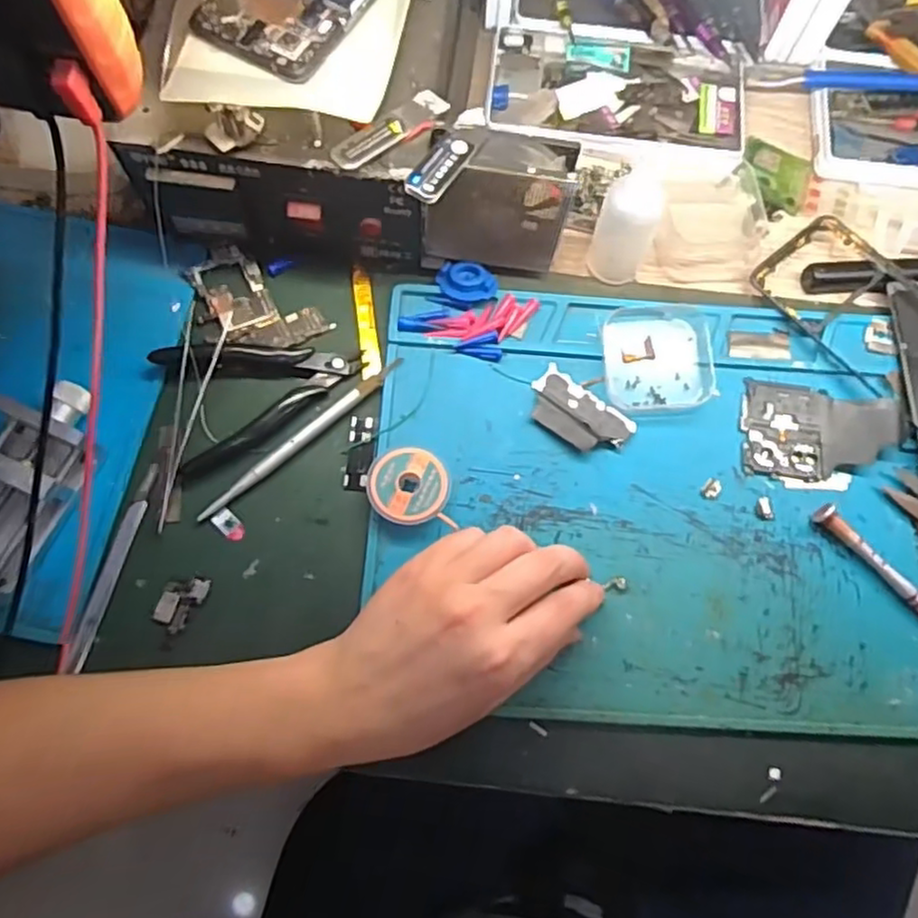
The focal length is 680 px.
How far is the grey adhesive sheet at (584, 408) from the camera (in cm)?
39.9
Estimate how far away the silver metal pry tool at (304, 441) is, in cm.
38.9
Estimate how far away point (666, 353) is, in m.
0.403
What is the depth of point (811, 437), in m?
0.395
